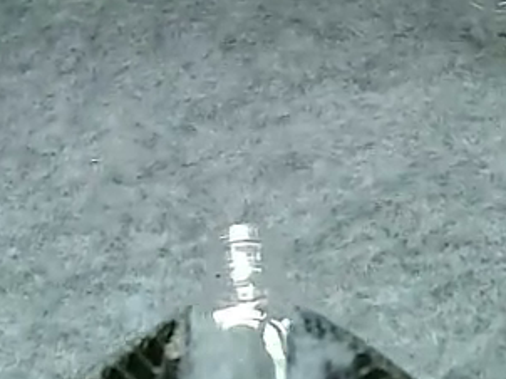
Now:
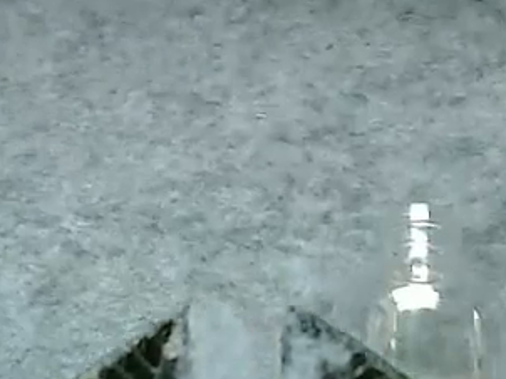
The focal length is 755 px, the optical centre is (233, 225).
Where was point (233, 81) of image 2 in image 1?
[65, 130]
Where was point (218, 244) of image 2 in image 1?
[62, 291]
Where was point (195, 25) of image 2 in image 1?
[26, 80]
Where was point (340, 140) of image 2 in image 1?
[174, 171]
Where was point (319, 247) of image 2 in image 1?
[160, 279]
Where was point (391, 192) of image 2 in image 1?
[226, 215]
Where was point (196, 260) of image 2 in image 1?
[41, 311]
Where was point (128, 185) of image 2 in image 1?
out of view
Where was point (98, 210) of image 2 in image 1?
out of view
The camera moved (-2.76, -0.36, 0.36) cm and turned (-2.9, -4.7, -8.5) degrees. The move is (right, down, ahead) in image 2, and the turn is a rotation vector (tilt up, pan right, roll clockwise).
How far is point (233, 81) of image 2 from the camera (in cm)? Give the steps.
In image 1: (65, 130)
Lens distortion: small
Corrected for the turn = (65, 130) rotated by (2.9, 4.7, 8.5) degrees = (146, 73)
Shift in x = 146 - 233 = -87 px
Pixels from centre = 146 - 233 = -87 px
Depth = (focal length × move right - pixels from centre × move ahead) / shift = (755 × (-2.76) - (-87) × 0.36) / (-87) = (-2083.8 - (-31.32)) / (-87) = -2052.48 / (-87) = 23.6 cm
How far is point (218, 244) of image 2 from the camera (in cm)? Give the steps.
In image 1: (62, 291)
Lens distortion: small
Corrected for the turn = (62, 291) rotated by (2.9, 4.7, 8.5) degrees = (121, 231)
Shift in x = 121 - 218 = -97 px
Pixels from centre = 121 - 233 = -112 px
Depth = (focal length × move right - pixels from centre × move ahead) / shift = (755 × (-2.76) - (-112) × 0.36) / (-97) = (-2083.8 - (-40.32)) / (-97) = -2043.48 / (-97) = 21.1 cm
